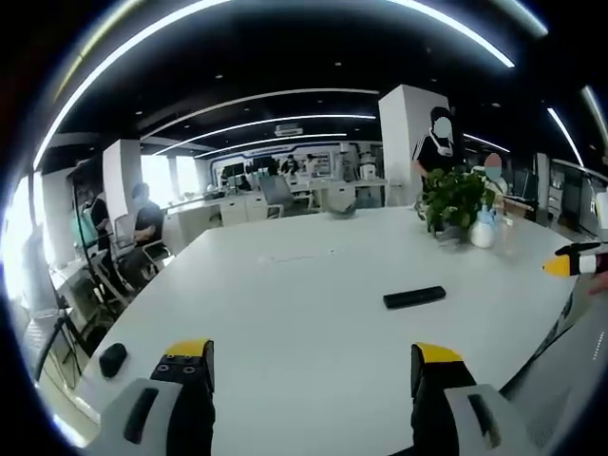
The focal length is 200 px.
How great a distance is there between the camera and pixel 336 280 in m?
0.505

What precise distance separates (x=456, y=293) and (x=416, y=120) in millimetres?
3037

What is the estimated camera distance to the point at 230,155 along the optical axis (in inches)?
208.42

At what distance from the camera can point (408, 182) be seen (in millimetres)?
2737

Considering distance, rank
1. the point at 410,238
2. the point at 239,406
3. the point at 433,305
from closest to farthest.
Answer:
the point at 239,406, the point at 433,305, the point at 410,238

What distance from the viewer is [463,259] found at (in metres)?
0.509

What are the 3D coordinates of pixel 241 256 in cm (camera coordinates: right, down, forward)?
(-27.1, 4.2, 71.6)

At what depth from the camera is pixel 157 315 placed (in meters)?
0.385

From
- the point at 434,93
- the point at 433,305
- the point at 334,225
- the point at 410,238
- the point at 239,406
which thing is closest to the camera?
the point at 239,406

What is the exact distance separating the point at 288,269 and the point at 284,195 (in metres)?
1.948

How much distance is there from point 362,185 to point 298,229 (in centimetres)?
219.6

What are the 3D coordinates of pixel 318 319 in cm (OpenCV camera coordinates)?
(0.9, 14.7, 37.5)

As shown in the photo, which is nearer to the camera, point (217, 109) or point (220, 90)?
point (220, 90)

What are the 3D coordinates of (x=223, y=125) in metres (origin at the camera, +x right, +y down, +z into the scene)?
(-2.220, -2.918, 3.912)

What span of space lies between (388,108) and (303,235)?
128.37 inches

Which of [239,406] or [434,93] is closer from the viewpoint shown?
[239,406]

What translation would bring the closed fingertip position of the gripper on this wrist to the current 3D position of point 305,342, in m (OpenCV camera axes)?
(-0.013, 0.121, 0.199)

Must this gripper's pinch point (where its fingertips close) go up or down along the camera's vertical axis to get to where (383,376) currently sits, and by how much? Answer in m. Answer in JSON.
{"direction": "down", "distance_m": 0.143}

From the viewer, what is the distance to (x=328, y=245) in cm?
73.1

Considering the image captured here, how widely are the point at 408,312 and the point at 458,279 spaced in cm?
20.2

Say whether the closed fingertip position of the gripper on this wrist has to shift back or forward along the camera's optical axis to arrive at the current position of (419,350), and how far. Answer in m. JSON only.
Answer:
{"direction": "back", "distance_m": 0.036}

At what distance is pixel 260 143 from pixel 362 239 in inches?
226.68

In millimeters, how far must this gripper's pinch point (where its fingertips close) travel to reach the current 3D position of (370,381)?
200

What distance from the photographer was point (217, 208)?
2.898 meters

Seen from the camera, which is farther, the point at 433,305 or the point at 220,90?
the point at 220,90

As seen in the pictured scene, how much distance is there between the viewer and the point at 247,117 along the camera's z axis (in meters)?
3.804

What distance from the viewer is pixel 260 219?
265.2cm
